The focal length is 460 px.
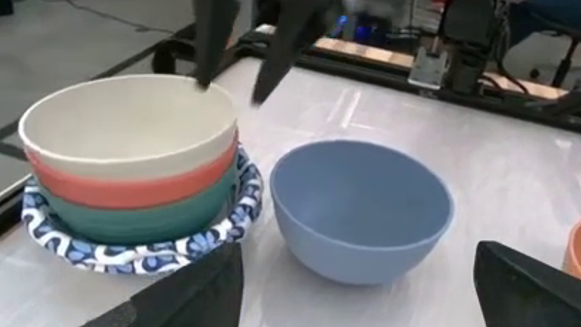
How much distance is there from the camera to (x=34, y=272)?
373mm

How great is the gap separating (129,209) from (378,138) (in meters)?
0.380

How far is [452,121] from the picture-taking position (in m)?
0.679

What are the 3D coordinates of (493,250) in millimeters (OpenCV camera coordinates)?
(44, 19, 96)

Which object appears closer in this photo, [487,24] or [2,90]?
[487,24]

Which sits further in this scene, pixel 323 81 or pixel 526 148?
pixel 323 81

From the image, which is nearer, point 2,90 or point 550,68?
point 2,90

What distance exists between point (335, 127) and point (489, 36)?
26.4 cm

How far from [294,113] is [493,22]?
1.033 feet

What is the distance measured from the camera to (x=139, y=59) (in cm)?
278.0

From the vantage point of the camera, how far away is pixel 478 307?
1.253 feet

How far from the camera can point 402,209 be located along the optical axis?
16.78 inches

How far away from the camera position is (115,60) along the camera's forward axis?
2754 millimetres

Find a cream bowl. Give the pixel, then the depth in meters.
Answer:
(128, 124), 0.416 meters

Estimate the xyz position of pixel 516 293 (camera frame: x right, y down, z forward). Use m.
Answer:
(0.043, 0.025, 0.084)

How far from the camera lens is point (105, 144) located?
0.408 meters

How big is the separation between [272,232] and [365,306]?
0.116 metres

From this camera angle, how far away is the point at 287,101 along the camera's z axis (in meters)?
0.675
